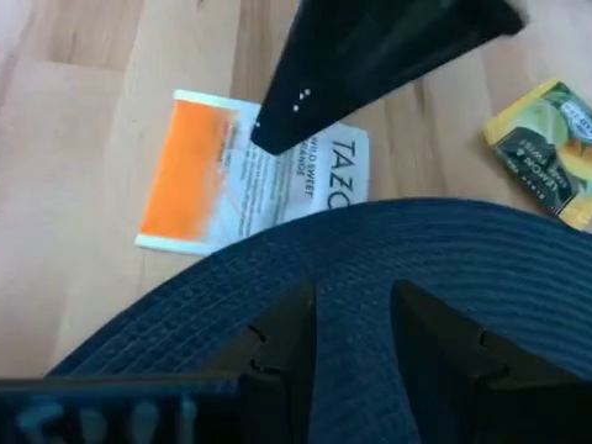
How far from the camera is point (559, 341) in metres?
0.151

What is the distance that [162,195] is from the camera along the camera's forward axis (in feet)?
0.503

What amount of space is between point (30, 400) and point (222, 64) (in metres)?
0.170

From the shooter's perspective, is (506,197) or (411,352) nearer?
(411,352)

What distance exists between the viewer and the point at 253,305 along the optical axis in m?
0.138

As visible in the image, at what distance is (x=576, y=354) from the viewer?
14.9cm

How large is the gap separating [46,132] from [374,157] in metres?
0.130

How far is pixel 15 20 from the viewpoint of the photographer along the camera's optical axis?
176 mm

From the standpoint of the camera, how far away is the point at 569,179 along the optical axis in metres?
0.183

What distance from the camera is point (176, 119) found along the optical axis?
168mm

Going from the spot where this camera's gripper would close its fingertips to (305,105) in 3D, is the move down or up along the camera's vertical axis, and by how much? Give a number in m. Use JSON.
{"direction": "up", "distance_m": 0.053}

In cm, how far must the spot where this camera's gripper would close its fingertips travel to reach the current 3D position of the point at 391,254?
5.0

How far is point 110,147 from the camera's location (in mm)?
158

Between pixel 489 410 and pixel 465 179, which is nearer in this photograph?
pixel 489 410

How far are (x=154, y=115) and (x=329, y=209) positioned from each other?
81 mm

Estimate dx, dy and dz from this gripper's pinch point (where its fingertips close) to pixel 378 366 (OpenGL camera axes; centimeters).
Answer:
(1.1, -3.0, -2.9)

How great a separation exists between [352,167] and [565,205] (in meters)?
0.103

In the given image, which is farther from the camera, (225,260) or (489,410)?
(225,260)

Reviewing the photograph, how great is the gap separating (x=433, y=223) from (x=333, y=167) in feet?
0.157

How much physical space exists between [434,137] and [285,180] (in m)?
0.077

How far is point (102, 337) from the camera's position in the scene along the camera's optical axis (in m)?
0.127

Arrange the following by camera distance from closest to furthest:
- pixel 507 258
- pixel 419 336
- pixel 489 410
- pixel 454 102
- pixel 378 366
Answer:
pixel 489 410 → pixel 419 336 → pixel 378 366 → pixel 507 258 → pixel 454 102

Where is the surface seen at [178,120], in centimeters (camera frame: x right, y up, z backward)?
(-4.8, 4.2, -16.8)

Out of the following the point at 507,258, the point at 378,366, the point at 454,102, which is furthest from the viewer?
the point at 454,102

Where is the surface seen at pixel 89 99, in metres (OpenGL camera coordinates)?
(-0.083, 0.049, -0.166)

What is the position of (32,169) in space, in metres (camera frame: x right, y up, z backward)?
(-0.095, 0.019, -0.150)

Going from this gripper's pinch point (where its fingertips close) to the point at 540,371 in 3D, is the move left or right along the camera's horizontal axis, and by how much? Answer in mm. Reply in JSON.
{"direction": "right", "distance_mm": 20}
